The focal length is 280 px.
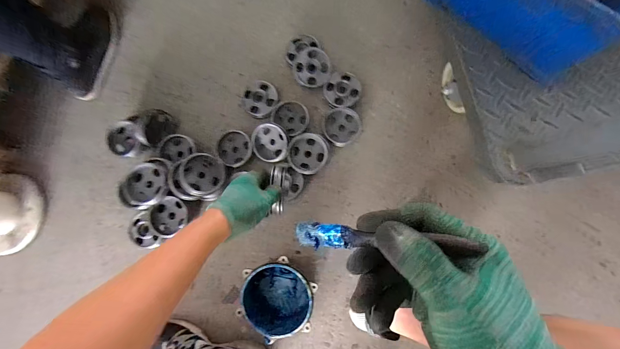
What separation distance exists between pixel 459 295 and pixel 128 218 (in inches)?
30.91

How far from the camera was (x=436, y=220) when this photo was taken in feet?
0.630

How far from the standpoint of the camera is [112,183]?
0.736m

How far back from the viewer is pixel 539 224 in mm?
606

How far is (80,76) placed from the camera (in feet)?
2.277

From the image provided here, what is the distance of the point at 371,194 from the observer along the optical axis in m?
0.642

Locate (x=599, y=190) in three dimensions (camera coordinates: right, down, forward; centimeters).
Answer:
(61.5, 3.3, 58.8)

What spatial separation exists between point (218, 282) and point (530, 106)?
0.715m

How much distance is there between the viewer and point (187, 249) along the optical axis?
0.328 metres

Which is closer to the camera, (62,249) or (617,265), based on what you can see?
(617,265)

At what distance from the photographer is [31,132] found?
0.712 meters

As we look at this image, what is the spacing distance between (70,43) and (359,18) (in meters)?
0.702

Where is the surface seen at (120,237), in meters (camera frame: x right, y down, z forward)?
(-0.485, 0.161, 0.709)

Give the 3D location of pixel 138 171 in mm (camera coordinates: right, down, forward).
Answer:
(-375, -6, 603)

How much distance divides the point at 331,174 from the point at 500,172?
32.5 centimetres

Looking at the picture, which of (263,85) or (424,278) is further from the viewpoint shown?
(263,85)

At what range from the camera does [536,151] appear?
449mm

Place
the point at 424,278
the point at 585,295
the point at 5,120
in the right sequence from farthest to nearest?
the point at 5,120 → the point at 585,295 → the point at 424,278

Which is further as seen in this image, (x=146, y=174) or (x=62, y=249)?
(x=62, y=249)

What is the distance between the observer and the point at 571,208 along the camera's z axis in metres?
0.598

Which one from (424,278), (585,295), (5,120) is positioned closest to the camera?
(424,278)

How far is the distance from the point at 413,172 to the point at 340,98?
0.242 meters

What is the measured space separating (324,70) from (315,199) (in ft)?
1.003
